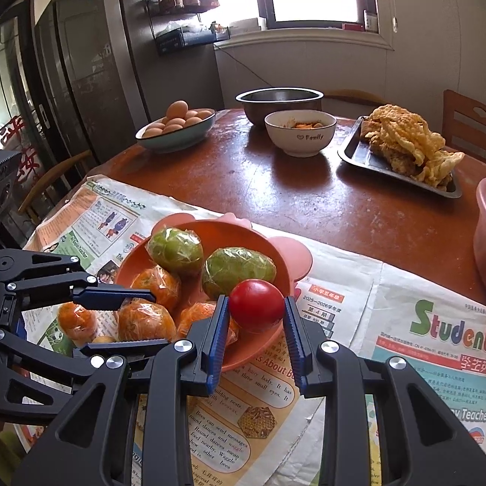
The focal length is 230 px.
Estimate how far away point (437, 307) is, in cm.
14.5
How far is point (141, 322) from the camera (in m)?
0.120
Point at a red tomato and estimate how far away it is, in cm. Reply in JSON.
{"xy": [256, 305], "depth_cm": 10.8}
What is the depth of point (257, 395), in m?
0.132
